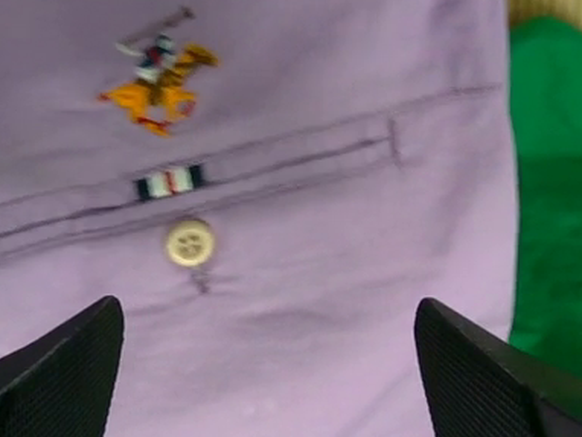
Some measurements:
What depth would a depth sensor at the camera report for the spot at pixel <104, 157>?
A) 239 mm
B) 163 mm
B) 163 mm
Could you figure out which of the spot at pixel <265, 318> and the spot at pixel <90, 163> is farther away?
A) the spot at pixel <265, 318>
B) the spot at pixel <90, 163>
A) the spot at pixel <265, 318>
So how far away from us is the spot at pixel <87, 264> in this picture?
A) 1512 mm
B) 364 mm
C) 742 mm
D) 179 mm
D) 179 mm
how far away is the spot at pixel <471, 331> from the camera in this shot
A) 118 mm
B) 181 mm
A) 118 mm
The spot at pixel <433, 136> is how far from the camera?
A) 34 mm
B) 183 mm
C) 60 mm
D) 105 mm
B) 183 mm
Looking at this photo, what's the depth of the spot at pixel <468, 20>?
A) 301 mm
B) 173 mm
B) 173 mm
